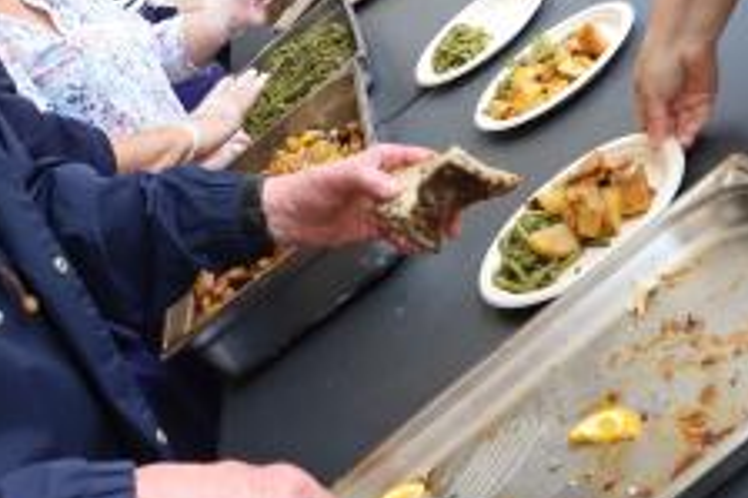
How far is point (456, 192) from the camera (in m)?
2.154
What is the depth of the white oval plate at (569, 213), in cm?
200.2
